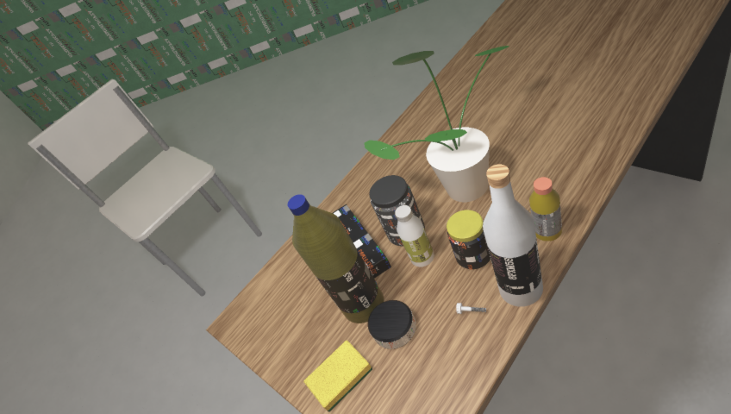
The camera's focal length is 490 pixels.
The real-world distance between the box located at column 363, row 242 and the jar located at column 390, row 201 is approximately 5.4 in.
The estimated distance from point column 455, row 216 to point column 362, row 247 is 8.6 in.
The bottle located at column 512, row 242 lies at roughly 28.3 in from the camera.
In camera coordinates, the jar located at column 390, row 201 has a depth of 36.5 in.
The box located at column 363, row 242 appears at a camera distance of 40.2 in.
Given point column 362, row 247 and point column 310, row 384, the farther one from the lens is point column 362, row 247.
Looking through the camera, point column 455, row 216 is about 35.3 in away.
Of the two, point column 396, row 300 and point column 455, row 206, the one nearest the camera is point column 396, row 300.
